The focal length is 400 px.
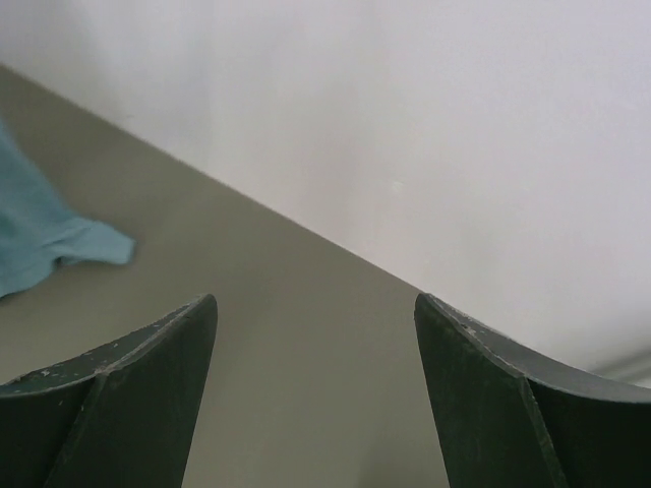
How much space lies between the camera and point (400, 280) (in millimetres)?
660

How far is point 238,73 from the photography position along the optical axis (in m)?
0.506

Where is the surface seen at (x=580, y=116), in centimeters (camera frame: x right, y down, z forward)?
(24.6, -12.7, 38.1)

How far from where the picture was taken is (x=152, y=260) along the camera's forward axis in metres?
0.558

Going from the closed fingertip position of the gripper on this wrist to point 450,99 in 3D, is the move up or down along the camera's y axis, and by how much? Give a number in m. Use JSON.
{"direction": "up", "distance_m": 0.178}

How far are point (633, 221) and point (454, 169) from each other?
0.199 meters

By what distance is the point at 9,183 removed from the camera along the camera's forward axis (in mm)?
531

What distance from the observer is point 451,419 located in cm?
11.0

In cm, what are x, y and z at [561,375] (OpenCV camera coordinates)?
(4.6, 2.5, 7.7)

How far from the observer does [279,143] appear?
1.838 ft

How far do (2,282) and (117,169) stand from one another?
0.754 feet

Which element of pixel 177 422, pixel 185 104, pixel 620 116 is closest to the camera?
pixel 177 422

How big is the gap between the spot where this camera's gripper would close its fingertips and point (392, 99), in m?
0.361

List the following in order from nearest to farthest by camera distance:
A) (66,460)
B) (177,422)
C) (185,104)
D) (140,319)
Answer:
(66,460)
(177,422)
(140,319)
(185,104)

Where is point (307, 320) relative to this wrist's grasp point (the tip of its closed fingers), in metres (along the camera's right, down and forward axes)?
(-0.022, 0.085, 0.424)

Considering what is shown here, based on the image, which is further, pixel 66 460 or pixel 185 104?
pixel 185 104

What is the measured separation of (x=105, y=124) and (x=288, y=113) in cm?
36.4

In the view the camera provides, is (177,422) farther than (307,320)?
No

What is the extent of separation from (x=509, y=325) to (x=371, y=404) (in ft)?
0.880

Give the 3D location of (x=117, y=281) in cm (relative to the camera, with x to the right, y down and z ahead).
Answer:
(-27.8, 4.5, 52.9)

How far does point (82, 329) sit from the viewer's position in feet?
1.589

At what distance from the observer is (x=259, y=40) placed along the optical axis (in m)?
0.461

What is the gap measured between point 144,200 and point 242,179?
15.3 centimetres

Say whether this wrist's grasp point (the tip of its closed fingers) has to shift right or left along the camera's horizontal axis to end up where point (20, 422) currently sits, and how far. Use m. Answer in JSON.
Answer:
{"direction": "left", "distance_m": 0.036}

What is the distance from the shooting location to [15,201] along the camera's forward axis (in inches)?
20.82

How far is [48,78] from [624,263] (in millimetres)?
901
